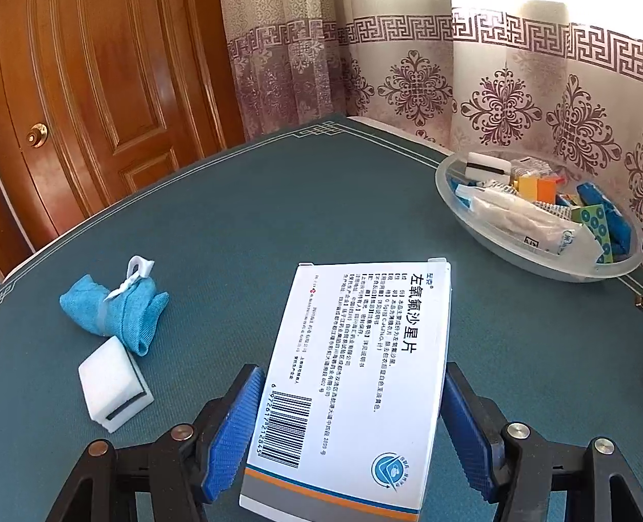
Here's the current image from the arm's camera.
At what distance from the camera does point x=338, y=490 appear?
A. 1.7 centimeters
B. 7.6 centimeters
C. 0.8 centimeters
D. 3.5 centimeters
B.
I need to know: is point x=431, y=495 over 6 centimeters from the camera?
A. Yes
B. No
A.
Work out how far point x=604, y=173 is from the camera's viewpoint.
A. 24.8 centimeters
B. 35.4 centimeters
A.
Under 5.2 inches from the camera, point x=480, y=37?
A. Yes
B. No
B.
